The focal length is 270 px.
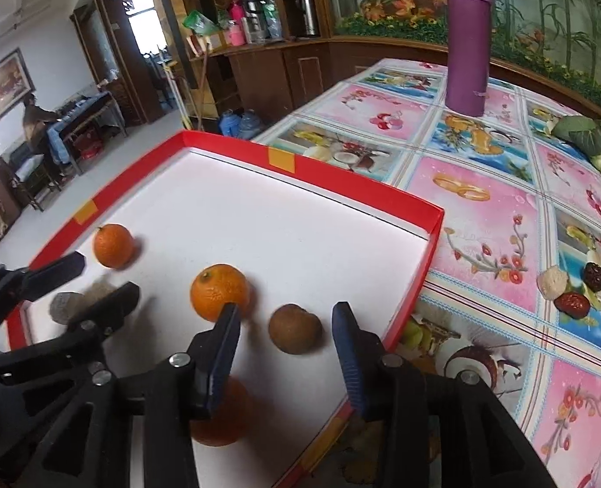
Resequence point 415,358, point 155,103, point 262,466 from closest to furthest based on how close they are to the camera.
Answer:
point 262,466 → point 415,358 → point 155,103

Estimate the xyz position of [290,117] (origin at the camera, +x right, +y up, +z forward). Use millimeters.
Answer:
(-10, 152, 298)

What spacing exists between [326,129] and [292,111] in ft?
4.174

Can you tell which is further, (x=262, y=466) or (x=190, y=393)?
(x=262, y=466)

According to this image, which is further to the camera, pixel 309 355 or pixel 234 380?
pixel 309 355

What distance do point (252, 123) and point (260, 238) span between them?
4.800 feet

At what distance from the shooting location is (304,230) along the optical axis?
0.179 metres

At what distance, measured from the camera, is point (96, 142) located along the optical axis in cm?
277.7

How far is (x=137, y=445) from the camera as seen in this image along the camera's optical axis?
0.093 meters

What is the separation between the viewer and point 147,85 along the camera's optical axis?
105.06 inches

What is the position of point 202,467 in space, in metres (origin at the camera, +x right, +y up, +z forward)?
(-0.045, -0.109, 0.090)

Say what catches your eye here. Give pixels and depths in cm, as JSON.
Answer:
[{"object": "red-rimmed white tray", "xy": [357, 199], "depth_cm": 18.1}, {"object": "round brown fruit", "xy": [295, 328], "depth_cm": 11.7}]

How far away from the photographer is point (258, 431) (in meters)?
0.103

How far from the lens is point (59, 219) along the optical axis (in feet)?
5.909

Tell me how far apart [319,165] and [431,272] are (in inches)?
4.09

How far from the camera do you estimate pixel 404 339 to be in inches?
5.10

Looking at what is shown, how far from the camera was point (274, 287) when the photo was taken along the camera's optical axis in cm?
15.3

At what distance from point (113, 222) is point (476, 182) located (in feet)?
1.106
